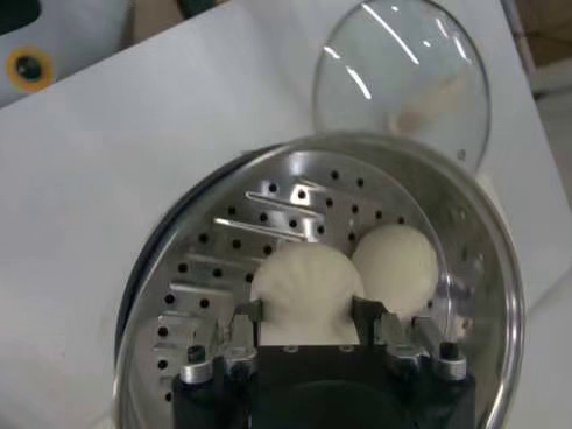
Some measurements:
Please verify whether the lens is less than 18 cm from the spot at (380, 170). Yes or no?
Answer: No.
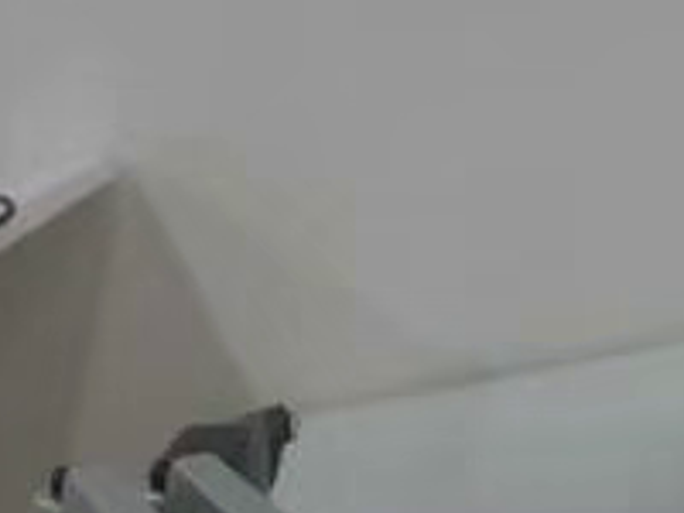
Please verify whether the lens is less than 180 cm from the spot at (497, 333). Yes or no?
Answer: Yes.
